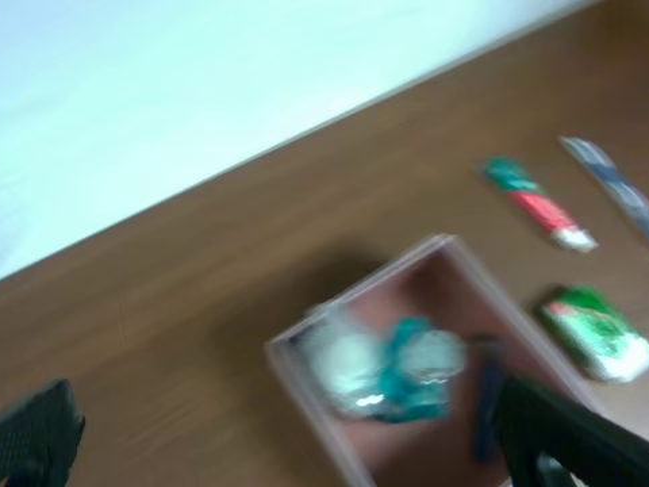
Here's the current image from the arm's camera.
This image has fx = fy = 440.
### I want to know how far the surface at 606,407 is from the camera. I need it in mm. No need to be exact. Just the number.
460

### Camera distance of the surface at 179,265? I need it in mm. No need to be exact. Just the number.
495

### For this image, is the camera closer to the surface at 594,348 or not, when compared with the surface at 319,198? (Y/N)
Y

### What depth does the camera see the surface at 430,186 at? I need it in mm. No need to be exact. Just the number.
563

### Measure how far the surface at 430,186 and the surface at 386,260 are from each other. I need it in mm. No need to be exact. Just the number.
121

